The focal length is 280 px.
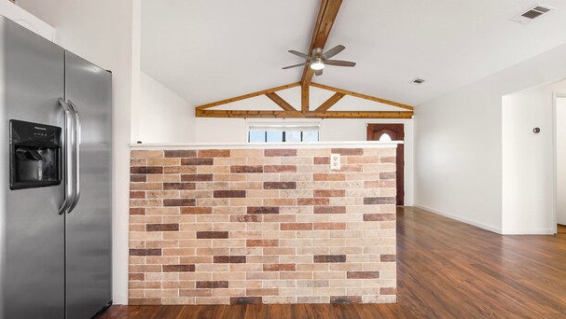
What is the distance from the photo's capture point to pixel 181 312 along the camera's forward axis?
71.8 inches

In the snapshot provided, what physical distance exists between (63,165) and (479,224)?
211 inches

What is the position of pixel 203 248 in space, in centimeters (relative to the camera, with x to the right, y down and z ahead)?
(-55, 62, 193)

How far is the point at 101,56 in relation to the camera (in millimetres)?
1953

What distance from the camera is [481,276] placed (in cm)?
248

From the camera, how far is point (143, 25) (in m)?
3.24

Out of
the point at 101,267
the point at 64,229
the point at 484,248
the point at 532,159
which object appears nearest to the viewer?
the point at 64,229

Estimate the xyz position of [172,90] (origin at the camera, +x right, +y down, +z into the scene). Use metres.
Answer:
(-2.19, -1.35, 5.49)

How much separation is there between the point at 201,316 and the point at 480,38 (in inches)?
167

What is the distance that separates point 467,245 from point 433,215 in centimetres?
215

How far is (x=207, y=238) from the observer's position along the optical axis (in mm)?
1935

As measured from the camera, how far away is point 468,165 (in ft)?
15.8

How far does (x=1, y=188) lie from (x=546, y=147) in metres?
5.79

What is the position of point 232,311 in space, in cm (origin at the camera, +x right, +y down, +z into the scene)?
(-34, 101, 185)

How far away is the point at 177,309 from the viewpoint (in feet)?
6.14

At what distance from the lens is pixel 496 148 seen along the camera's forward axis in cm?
417

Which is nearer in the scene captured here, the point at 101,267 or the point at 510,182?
the point at 101,267

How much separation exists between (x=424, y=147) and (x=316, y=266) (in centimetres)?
544

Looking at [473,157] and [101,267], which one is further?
[473,157]

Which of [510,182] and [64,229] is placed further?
[510,182]

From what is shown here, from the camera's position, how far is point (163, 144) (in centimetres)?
195

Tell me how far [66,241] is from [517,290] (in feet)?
10.5

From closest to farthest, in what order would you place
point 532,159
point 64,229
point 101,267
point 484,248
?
point 64,229 → point 101,267 → point 484,248 → point 532,159
